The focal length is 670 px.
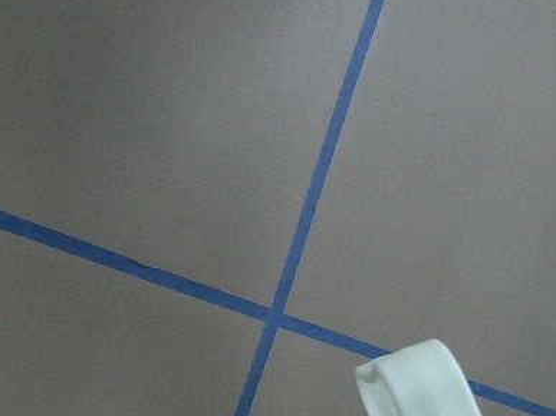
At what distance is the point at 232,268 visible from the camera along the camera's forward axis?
17.46 inches

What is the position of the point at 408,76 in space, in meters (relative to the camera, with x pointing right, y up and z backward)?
(0.098, 0.099, -0.507)

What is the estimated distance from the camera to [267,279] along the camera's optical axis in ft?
1.485

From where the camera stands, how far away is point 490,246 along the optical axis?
0.529 m

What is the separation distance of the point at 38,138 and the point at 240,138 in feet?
0.412

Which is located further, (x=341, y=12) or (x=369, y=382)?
(x=341, y=12)

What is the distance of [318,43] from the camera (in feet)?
1.571

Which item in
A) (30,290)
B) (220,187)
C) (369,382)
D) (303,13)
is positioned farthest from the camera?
(303,13)

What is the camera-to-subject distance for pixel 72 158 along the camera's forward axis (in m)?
0.409

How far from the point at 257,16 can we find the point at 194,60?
0.056m

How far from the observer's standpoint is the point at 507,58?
54.6cm

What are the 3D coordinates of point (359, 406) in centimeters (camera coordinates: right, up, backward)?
(5.9, -14.4, -47.4)

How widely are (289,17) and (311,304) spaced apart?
199 millimetres

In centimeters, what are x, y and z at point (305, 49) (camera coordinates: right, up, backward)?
(1.9, 11.0, -47.5)

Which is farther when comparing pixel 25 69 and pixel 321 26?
pixel 321 26

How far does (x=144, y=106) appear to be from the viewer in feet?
1.404

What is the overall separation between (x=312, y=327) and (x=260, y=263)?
60mm

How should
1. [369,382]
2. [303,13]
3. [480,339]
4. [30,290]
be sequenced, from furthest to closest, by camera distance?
[480,339] → [303,13] → [30,290] → [369,382]

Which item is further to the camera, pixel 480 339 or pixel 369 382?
pixel 480 339

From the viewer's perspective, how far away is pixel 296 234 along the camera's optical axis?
463 mm

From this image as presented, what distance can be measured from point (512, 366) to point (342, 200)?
205mm

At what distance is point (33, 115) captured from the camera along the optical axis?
403 millimetres

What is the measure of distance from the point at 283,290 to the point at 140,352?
0.342 ft
